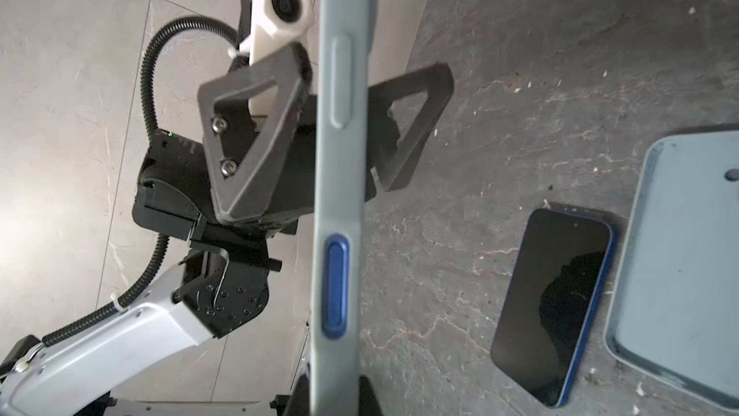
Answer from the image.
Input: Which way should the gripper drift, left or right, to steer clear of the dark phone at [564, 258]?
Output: left
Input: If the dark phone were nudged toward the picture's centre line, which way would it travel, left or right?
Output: left
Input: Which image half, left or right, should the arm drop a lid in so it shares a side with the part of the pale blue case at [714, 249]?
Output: right
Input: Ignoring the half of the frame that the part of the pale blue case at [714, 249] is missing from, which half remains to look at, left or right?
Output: right
